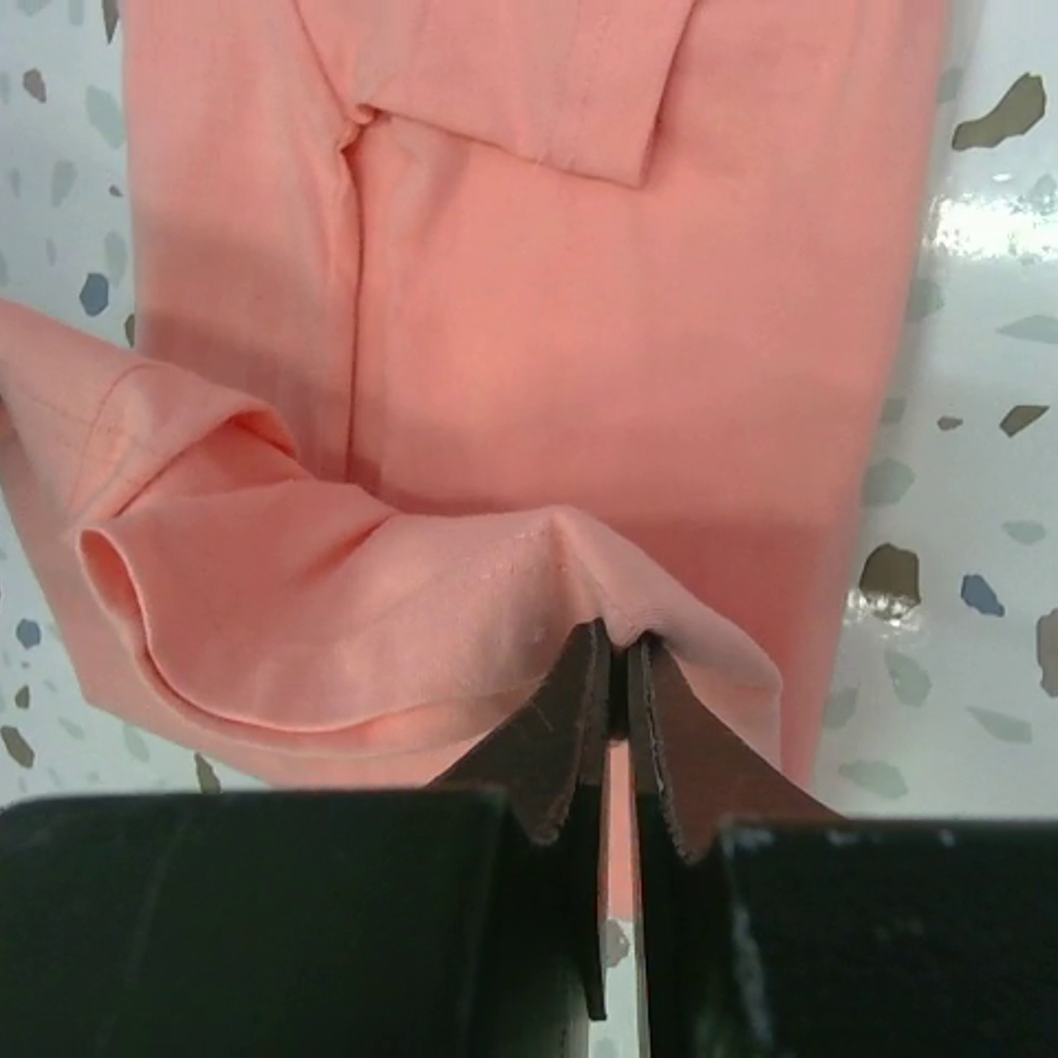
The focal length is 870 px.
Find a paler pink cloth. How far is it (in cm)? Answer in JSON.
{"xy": [519, 287], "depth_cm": 21.7}
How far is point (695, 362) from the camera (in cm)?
20.6
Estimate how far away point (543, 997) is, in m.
0.055
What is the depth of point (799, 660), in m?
0.212
